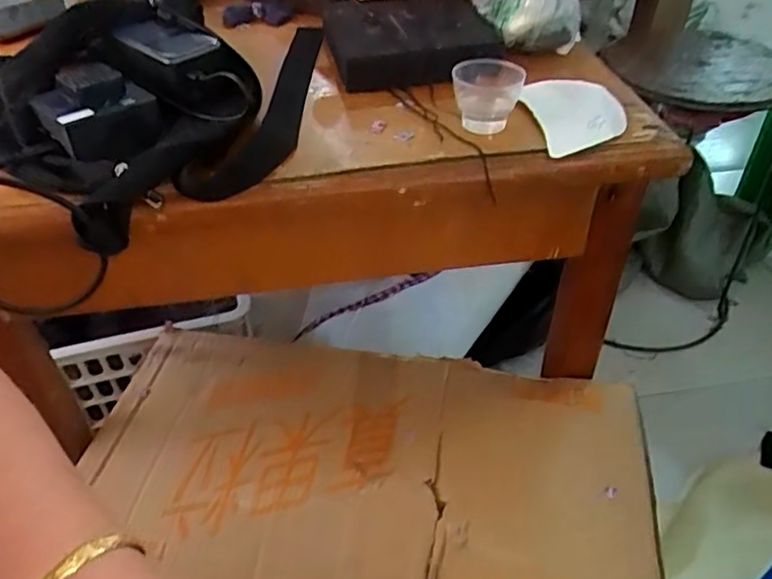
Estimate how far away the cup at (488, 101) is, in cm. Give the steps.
Edge pixels: (488, 58), (488, 135)
Physical size ≈ 6.2 cm
Apparent size = 135 - 58 = 77 px
Focal length ≈ 640 px
Depth = focal length · physical size / apparent size = 640 · 6.2 / 77 = 51.5 cm
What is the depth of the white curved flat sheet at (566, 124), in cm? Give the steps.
Edge pixels: (518, 100), (618, 100)
Physical size ≈ 8.3 cm
Apparent size = 618 - 518 = 100 px
Depth = focal length · physical size / apparent size = 640 · 8.3 / 100 = 53.1 cm
